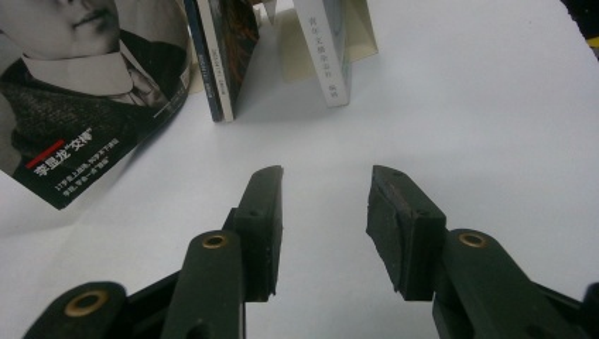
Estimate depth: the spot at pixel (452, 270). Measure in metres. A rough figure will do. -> The spot at pixel (452, 270) sits about 0.06 metres away.
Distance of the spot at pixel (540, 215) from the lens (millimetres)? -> I'd say 146 millimetres.
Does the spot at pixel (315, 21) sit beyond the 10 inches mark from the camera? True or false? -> False.
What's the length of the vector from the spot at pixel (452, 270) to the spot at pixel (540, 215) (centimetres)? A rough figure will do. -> ~12 centimetres
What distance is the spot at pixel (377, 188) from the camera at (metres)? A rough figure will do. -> Around 0.10 metres.
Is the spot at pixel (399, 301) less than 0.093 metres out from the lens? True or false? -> False.
